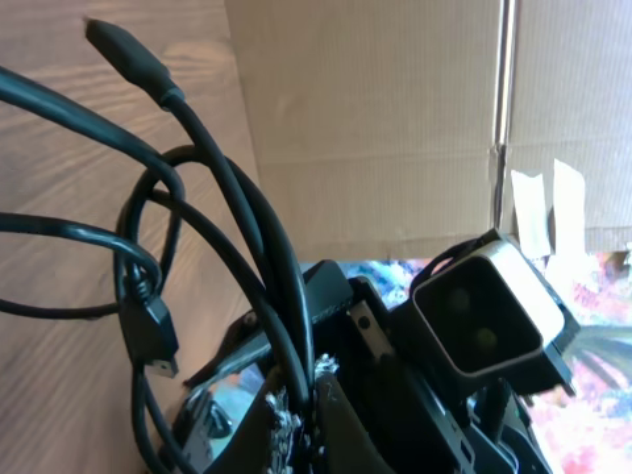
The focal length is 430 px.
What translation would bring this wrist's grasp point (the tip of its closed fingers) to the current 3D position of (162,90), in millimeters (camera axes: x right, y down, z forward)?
(-34, -68, 4)

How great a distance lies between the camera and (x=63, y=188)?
32.6cm

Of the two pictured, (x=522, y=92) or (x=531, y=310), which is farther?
(x=522, y=92)

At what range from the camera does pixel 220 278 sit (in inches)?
24.02

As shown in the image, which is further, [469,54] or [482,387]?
[469,54]

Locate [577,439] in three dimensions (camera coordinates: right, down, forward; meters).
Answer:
(0.636, 0.493, 1.042)

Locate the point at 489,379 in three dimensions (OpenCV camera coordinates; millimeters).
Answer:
(68, 56, 168)

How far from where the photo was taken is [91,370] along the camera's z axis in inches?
13.60

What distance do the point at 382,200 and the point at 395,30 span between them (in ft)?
0.944

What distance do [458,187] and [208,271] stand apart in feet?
1.534

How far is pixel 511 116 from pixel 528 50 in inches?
3.95

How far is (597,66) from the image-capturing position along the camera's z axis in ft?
2.150

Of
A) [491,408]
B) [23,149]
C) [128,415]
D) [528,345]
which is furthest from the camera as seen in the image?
[128,415]

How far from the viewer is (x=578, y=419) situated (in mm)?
1014

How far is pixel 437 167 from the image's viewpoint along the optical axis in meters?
0.760

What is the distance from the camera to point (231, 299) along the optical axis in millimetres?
646

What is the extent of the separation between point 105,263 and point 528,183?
68.6 cm

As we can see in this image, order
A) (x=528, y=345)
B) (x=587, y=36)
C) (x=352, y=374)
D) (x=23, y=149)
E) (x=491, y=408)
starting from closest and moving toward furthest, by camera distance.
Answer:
(x=528, y=345) < (x=352, y=374) < (x=491, y=408) < (x=23, y=149) < (x=587, y=36)

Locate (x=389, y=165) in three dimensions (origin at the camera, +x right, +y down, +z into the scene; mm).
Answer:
(130, -128, 768)

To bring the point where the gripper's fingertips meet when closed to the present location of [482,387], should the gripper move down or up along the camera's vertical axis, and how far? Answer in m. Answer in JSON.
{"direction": "down", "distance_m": 0.027}

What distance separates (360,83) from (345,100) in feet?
0.119

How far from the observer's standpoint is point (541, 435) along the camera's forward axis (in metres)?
1.052

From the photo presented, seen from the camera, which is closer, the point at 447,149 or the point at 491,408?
the point at 491,408

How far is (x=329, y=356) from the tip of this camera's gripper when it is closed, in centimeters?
11.1

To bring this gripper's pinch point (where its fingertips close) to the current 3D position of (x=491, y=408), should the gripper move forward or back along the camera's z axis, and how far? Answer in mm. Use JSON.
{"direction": "forward", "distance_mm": 162}

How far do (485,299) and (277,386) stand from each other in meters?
0.109

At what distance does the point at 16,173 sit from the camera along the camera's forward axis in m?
0.284
